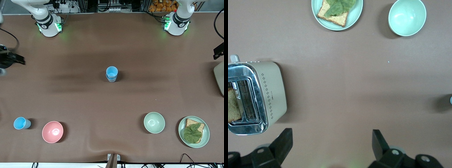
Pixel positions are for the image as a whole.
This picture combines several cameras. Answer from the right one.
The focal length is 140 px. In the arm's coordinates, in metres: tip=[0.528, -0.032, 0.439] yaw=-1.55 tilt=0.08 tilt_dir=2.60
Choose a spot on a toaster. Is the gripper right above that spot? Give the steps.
Toaster: at (258, 96)
Spot straight below the gripper: (343, 84)
Gap right in the image ≈ -0.273 m
Gap up in the image ≈ -0.009 m
Image right, in the arm's axes = (cos(yaw), sin(yaw)) = (cos(-1.55), sin(-1.55)) = (0.021, -1.000)
Image up, in the arm's axes = (-sin(yaw), cos(yaw)) = (1.000, 0.021)
Move = gap right × image right + gap up × image up = -0.273 × (0.021, -1.000) + (-0.009) × (1.000, 0.021) = (-0.015, 0.273) m
Goal = tip + move = (0.528, -0.032) + (-0.015, 0.273) = (0.513, 0.241) m
Length of the move = √((-0.015)² + 0.273²) = 0.273 m
Lined up (within 0.02 m)? 0.273 ≥ 0.02, so no
